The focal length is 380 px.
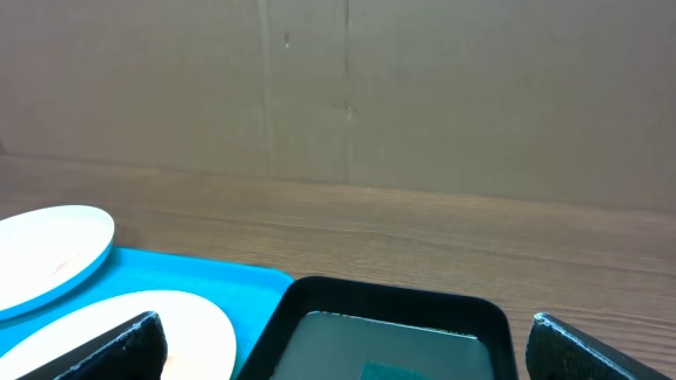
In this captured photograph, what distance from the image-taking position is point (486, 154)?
1.895ft

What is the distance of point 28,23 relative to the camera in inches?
27.97

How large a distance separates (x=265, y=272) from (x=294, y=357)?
0.371 ft

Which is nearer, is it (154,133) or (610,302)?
(610,302)

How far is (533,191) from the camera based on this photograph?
22.87 inches

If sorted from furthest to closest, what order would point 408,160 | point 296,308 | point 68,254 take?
1. point 408,160
2. point 68,254
3. point 296,308

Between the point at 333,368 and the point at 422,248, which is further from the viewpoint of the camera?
the point at 422,248

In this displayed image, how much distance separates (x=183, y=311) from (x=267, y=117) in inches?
15.20

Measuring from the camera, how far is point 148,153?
0.75 meters

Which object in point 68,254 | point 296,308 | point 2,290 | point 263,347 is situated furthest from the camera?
point 68,254

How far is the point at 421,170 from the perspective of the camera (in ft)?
2.02

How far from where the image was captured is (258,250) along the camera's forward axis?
47.4 centimetres

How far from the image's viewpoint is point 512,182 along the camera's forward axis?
584 millimetres

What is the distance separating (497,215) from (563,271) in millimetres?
139

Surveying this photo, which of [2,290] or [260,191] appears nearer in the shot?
[2,290]

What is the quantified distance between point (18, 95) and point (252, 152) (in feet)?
1.74

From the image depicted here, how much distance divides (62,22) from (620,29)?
89.2 cm

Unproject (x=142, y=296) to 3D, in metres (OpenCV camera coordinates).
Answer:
(-0.187, 0.102, 0.362)

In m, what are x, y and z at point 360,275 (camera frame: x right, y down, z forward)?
(0.025, 0.095, 0.420)

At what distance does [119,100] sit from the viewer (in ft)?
2.37

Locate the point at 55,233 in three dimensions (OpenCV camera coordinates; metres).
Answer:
(-0.354, 0.055, 0.475)

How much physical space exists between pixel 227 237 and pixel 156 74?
1.201 ft

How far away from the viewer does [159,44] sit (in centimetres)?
65.5
